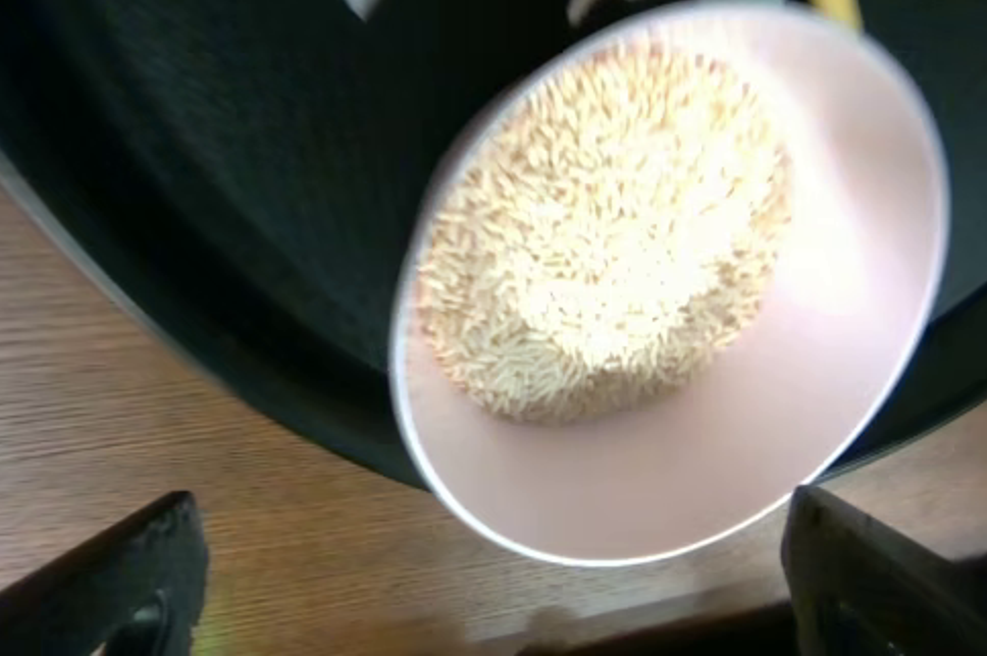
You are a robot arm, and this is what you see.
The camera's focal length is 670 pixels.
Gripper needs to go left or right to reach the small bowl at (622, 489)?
right
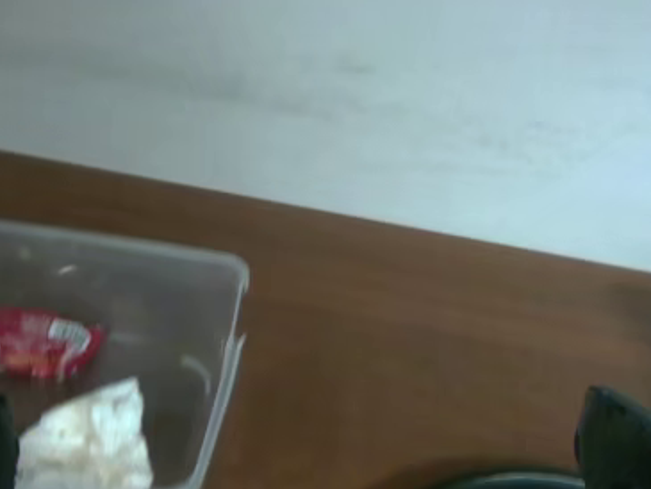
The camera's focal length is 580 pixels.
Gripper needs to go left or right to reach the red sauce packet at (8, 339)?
left
